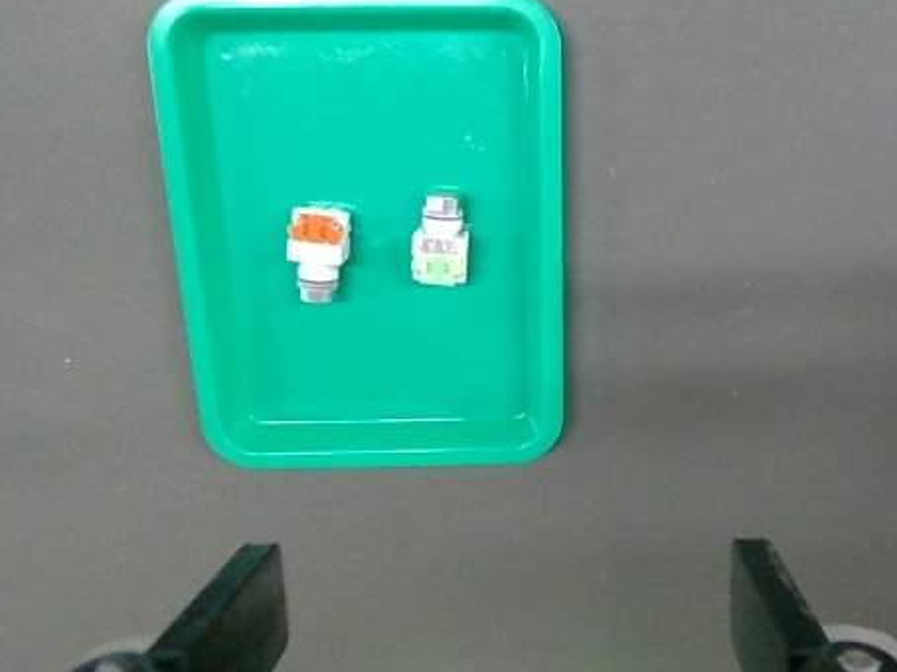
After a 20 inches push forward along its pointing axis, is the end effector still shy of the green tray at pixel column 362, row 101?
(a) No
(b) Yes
a
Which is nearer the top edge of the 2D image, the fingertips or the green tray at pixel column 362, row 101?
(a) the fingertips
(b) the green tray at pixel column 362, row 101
b
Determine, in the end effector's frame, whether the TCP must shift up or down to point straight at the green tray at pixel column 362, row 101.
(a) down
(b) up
b
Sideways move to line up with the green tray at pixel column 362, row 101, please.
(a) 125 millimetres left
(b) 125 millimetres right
a
